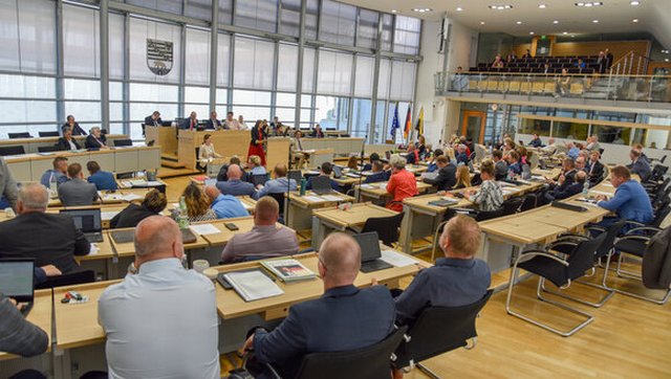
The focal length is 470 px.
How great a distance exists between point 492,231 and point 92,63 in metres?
11.8

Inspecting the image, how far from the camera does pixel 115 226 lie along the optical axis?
485 centimetres

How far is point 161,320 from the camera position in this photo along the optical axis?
2.11 meters

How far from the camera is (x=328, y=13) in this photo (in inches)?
723

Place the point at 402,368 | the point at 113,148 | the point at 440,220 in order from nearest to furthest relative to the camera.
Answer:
the point at 402,368 → the point at 440,220 → the point at 113,148

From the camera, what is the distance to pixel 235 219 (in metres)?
5.11

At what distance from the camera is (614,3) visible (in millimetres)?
16172

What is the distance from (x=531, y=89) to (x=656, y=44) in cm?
881

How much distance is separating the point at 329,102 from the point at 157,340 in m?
17.9

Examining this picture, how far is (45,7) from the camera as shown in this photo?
11.6m

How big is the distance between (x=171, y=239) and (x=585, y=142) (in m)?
18.3

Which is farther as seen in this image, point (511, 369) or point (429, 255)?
point (429, 255)

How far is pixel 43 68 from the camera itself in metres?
11.8

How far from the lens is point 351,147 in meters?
17.5

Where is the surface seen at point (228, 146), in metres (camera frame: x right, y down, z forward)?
(-3.09, -1.25, 13.56)

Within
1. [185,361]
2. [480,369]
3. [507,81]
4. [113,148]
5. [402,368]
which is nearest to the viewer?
[185,361]

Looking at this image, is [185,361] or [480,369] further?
[480,369]

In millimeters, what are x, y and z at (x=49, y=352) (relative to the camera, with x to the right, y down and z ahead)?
(-1479, 844, 2445)

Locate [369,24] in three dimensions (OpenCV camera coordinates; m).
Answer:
(1.44, -6.96, 19.89)

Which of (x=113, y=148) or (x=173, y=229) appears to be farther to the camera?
(x=113, y=148)

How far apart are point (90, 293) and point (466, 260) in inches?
94.0

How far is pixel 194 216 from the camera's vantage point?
16.4 feet

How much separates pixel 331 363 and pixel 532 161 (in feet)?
38.6
